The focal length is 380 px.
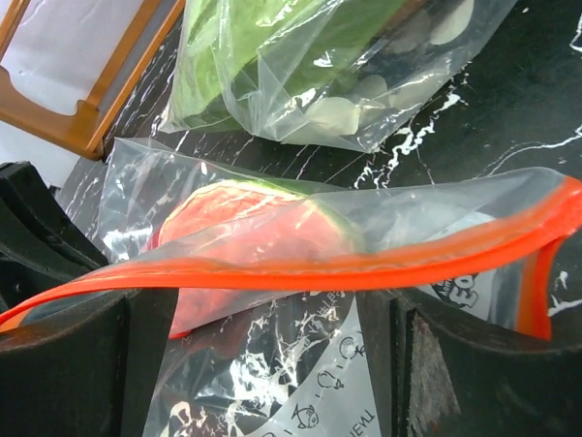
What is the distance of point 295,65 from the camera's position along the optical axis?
140mm

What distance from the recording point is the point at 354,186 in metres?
0.184

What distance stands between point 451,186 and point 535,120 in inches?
1.41

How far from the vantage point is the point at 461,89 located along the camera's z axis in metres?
0.163

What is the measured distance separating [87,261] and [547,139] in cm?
24.1

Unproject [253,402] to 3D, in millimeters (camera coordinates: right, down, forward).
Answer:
(-18, 87, 178)

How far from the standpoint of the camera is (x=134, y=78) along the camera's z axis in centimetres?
49.2

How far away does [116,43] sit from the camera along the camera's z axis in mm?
617

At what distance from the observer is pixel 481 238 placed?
10.8 cm

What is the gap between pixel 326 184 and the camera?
0.199 m

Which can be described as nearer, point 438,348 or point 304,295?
point 438,348

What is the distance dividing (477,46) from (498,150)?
0.045 metres

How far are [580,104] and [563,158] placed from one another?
2.0cm

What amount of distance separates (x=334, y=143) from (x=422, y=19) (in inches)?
2.24

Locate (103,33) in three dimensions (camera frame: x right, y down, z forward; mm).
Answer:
(-299, -294, 602)

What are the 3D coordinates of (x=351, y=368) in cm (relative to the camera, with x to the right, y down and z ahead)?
(2.4, 6.0, 15.0)

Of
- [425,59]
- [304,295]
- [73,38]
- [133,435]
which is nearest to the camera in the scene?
[133,435]

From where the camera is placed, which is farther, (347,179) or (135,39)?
(135,39)

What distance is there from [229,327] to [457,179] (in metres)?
0.139

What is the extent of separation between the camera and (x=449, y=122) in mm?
161

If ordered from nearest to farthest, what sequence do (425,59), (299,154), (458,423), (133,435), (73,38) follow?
(458,423), (133,435), (425,59), (299,154), (73,38)

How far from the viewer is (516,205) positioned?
4.73 inches

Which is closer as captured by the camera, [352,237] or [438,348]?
[438,348]
